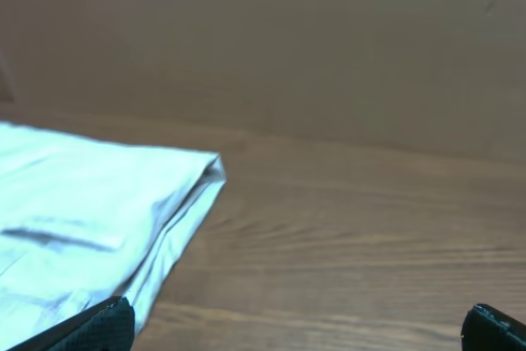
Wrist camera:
How far is the cloth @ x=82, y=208 in front of your fingers, counting only the gripper's forward direction? Reply in plain English.
Answer: That'd be 7.5 inches.
Relative to the hand, does the cloth fall on the left or right? Reply in plain English.
Answer: My answer: left.
